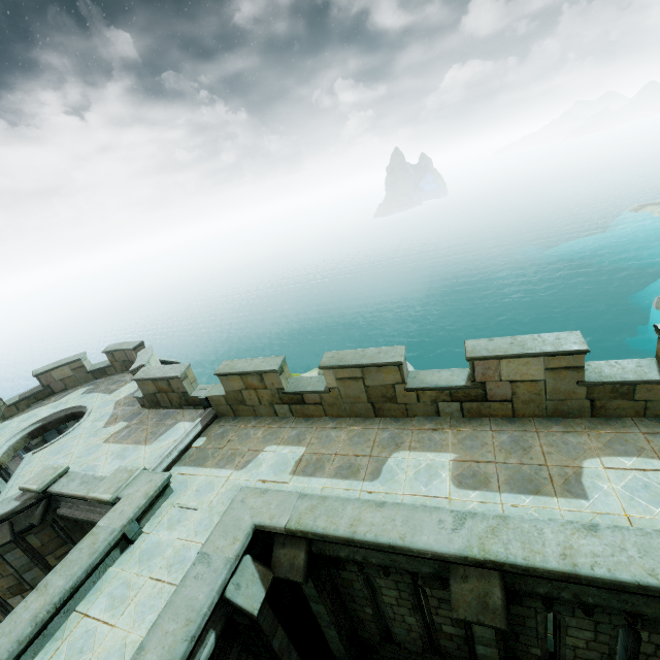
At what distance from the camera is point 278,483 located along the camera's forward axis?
8.09 meters

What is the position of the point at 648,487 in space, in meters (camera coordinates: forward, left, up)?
(5.75, -5.54, -2.74)

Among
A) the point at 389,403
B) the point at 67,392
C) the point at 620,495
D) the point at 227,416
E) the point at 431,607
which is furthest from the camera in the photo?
the point at 67,392

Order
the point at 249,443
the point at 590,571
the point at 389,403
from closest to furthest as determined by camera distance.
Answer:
the point at 590,571 < the point at 389,403 < the point at 249,443

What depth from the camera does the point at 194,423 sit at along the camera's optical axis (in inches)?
426

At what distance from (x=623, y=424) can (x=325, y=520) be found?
6562 mm

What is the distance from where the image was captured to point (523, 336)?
7.57 m

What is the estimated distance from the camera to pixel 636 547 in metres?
4.52

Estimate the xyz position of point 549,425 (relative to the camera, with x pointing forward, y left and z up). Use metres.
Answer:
(7.52, -4.99, -2.17)

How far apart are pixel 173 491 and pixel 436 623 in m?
6.89

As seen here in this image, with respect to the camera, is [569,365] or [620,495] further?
[569,365]

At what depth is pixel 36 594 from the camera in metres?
6.39

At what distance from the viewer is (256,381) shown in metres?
10.2

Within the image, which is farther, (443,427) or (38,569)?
(38,569)

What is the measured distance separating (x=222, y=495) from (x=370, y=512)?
413 centimetres

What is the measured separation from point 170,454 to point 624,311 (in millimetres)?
62275

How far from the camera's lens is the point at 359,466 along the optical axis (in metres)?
7.89

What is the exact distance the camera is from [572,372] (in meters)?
7.07

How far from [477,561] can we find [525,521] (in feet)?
3.36

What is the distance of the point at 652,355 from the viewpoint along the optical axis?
1481 inches

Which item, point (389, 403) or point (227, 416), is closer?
point (389, 403)

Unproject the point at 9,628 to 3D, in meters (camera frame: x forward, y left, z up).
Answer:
(5.90, 5.73, -5.34)

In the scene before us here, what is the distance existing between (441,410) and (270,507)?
475 cm
